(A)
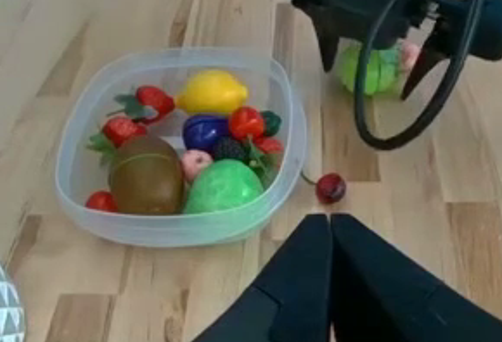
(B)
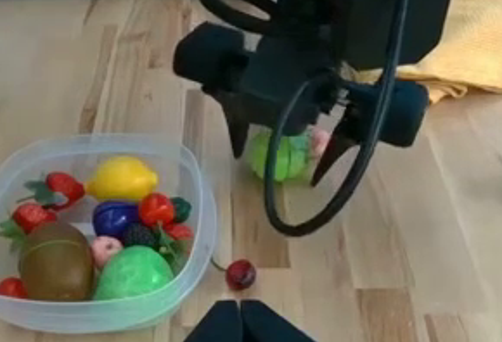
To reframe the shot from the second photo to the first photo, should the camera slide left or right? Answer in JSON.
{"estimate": "left"}
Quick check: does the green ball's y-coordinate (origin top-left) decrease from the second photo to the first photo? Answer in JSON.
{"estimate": "yes"}
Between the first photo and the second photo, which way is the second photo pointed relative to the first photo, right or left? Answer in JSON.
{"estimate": "right"}
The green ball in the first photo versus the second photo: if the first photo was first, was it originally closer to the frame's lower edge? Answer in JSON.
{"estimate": "no"}
